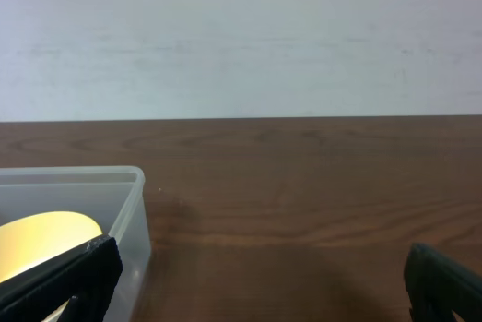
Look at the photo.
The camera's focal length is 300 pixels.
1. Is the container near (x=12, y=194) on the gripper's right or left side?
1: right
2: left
2
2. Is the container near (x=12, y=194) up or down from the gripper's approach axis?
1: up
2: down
2
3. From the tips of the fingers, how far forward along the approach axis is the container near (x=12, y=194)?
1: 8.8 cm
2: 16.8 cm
2
